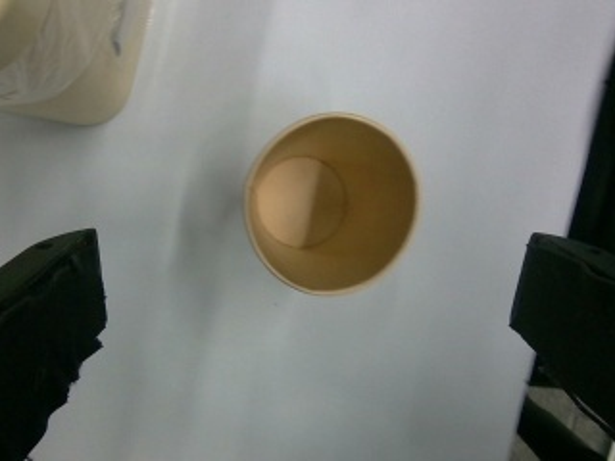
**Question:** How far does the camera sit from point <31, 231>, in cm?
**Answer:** 22.2 centimeters.

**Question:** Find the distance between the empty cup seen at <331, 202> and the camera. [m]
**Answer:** 0.250 meters.

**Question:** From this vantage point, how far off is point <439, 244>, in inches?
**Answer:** 10.7 inches.

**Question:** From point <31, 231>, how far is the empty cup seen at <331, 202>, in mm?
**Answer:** 173 millimeters.

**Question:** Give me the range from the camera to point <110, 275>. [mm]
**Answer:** 232 millimeters.

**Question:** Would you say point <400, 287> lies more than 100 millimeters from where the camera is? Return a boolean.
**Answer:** True

